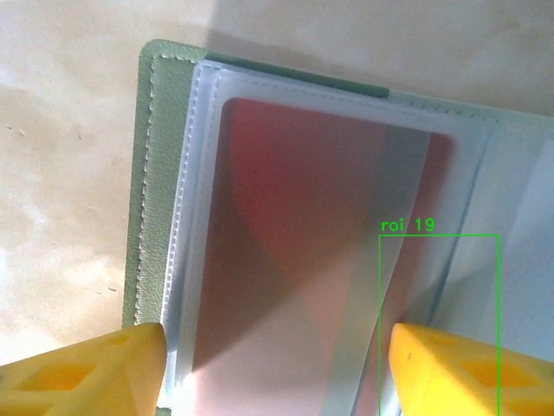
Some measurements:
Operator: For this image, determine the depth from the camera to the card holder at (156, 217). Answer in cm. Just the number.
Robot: 9.3
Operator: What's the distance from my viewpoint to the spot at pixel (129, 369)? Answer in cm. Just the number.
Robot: 7.3
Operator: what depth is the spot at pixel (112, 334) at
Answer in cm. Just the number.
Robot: 8.2
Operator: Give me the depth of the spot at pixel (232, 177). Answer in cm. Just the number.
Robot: 8.5
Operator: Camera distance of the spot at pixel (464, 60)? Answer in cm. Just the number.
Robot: 8.3
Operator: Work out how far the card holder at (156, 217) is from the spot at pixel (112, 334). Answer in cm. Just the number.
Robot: 3.1
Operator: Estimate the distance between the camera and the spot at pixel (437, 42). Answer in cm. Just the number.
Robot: 8.2
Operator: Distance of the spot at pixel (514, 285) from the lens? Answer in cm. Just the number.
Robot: 9.3
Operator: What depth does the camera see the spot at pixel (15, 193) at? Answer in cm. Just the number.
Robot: 9.5
